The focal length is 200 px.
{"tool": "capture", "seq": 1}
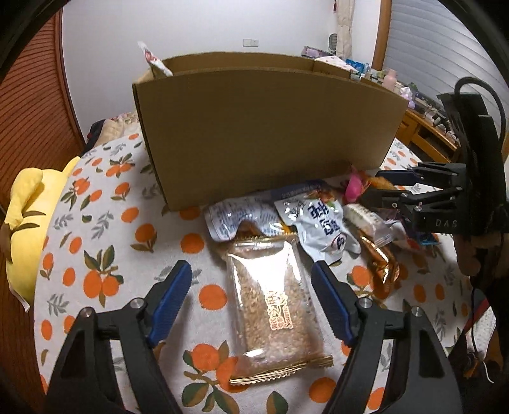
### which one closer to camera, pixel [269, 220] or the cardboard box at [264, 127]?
cardboard box at [264, 127]

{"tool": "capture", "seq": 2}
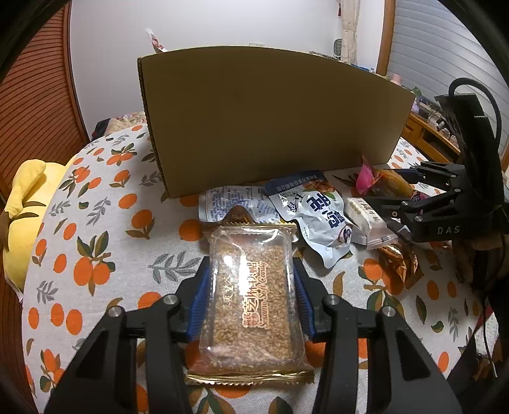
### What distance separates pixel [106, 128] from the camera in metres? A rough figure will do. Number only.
0.68

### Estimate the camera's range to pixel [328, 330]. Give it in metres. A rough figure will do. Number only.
0.06

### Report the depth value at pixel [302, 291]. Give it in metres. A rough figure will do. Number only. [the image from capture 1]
0.12

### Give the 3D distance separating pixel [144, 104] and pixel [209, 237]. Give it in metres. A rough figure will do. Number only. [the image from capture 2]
0.10

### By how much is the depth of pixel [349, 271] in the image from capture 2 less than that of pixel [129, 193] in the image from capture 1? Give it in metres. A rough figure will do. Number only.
0.06

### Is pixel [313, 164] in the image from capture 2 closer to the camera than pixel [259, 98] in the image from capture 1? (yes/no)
no

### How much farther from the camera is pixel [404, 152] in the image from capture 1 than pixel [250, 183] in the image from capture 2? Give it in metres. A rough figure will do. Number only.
0.13

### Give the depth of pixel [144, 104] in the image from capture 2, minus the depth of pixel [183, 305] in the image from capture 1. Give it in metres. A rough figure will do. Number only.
-0.02

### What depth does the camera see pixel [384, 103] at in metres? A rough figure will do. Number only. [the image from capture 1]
0.16

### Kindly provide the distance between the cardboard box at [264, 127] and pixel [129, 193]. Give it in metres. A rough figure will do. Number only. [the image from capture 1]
0.16

